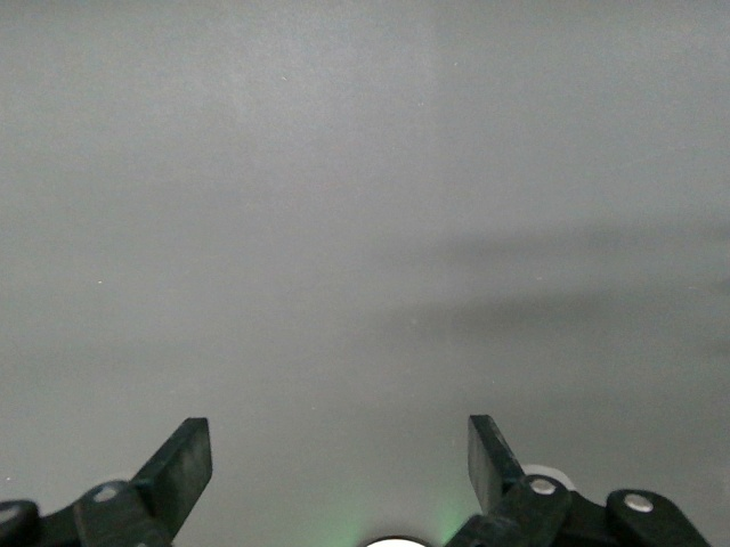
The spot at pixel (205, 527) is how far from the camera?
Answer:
The camera is 66.5 cm from the spot at pixel (205, 527).
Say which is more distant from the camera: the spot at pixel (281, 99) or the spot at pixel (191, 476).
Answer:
The spot at pixel (281, 99), I'd say.
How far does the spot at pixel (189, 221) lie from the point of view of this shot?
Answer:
Close to 52.4 cm.
